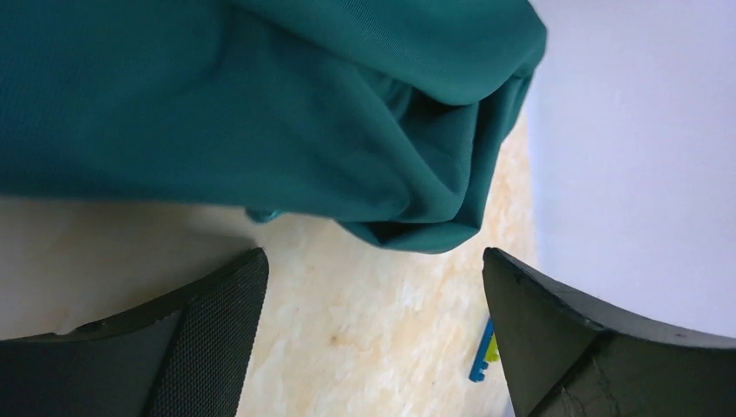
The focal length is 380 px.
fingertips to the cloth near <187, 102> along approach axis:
11 millimetres
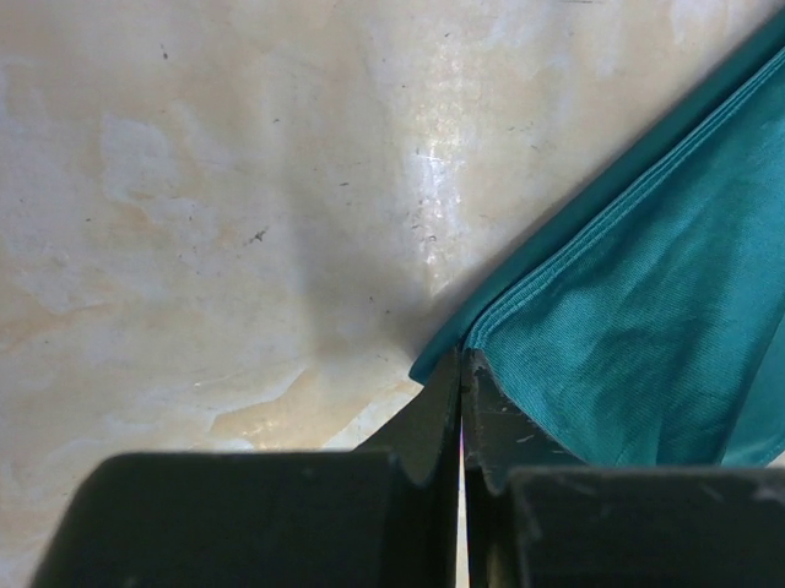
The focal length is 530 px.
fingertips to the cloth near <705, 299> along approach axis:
48 millimetres
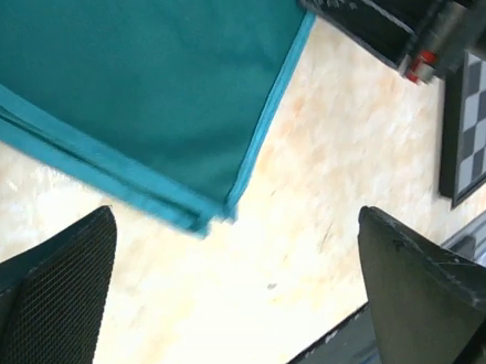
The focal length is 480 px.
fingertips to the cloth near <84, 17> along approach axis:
105 millimetres
